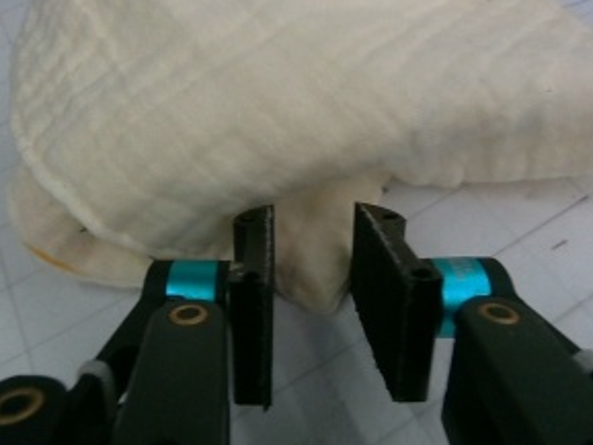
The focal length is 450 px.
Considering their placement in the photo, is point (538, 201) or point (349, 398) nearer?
point (349, 398)

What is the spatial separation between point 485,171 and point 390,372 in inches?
2.36

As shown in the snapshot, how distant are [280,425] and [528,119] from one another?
0.090 metres

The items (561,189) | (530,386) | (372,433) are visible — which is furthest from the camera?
(561,189)

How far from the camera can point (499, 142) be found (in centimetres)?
10.8

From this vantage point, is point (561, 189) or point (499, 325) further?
point (561, 189)

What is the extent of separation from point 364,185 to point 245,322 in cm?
5.1

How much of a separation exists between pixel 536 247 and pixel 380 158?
45 millimetres

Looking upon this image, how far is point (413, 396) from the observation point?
0.246ft

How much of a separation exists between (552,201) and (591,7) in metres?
0.084

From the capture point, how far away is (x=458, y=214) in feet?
0.385

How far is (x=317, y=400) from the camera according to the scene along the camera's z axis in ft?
0.318

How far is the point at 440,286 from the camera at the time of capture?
0.070m

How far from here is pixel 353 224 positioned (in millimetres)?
95

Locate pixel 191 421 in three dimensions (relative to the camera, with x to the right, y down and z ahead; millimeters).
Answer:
(-11, 21, 46)

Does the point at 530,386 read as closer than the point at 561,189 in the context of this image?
Yes

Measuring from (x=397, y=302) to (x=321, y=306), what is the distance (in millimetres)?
29

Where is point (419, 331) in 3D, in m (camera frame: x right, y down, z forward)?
(0.019, 0.017, 0.071)

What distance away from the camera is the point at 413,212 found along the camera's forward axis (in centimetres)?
11.1

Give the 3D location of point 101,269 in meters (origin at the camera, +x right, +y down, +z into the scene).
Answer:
(-0.050, 0.012, 0.110)

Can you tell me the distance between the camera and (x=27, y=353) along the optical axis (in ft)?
0.337

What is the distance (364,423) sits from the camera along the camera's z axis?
0.094 m

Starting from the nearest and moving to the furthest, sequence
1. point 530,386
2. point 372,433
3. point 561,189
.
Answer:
point 530,386 → point 372,433 → point 561,189
